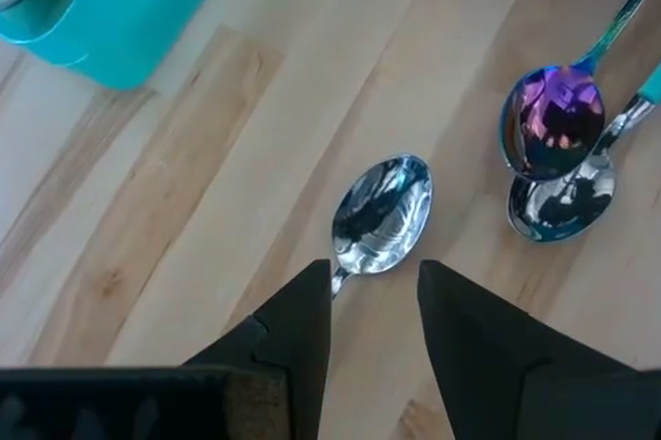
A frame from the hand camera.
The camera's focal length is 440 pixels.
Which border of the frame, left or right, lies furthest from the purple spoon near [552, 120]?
left
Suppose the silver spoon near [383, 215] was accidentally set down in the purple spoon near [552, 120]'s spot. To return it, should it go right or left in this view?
left
